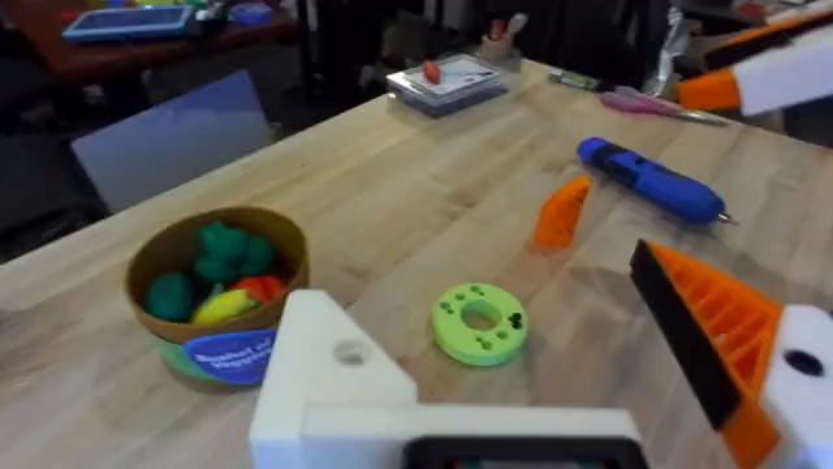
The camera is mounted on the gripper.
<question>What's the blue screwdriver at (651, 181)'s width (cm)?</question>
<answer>About 4.6 centimeters.</answer>
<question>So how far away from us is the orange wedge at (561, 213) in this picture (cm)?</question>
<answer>About 51.7 centimeters.</answer>
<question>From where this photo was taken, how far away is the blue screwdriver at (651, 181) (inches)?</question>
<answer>About 23.9 inches.</answer>
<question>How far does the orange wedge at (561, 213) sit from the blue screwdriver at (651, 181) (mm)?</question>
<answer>About 175 millimeters.</answer>
